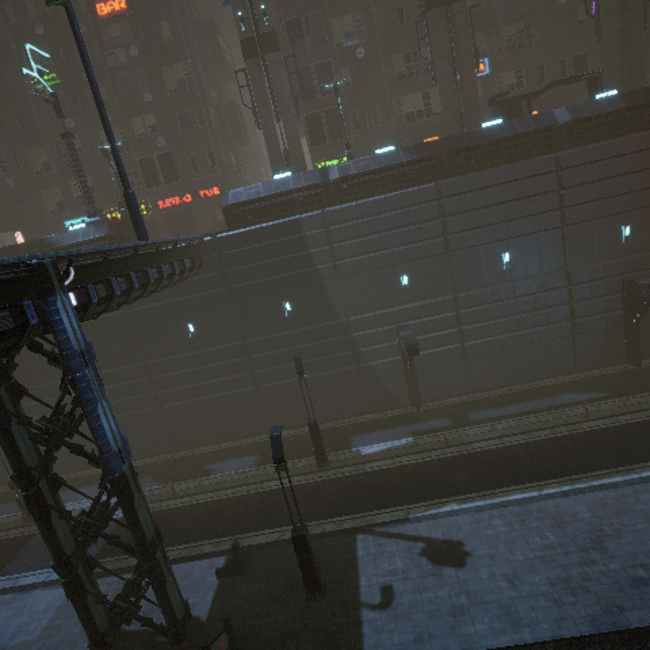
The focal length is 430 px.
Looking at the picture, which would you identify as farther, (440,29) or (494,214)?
(440,29)

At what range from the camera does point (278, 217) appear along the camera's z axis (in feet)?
76.4

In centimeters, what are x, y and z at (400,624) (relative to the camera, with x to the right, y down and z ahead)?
(214, 855, 1232)

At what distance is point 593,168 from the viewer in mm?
21891

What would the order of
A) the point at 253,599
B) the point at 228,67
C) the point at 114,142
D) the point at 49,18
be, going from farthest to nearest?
1. the point at 228,67
2. the point at 49,18
3. the point at 114,142
4. the point at 253,599

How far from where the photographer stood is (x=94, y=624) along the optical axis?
43.8ft

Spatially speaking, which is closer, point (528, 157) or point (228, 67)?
point (528, 157)

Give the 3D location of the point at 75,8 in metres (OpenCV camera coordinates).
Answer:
(-17.79, -22.50, 30.85)

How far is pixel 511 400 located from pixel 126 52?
111 feet

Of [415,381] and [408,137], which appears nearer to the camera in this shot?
[415,381]

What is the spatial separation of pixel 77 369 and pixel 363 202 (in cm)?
1602

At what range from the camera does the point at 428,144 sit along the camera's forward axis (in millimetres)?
22799

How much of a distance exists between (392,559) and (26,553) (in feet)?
55.8

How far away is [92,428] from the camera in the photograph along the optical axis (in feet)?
37.7

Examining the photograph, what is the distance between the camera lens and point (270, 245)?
23241mm

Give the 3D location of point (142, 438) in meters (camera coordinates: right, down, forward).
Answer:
(-11.18, 6.93, 26.44)

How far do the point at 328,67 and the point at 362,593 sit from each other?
30943 millimetres

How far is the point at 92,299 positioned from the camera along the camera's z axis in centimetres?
1237

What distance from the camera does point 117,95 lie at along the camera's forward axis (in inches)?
1211

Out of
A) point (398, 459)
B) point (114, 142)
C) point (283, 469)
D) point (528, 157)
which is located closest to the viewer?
point (283, 469)

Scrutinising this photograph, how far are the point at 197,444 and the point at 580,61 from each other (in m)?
36.9

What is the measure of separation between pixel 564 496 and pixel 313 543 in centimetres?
932

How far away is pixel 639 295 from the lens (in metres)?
21.9
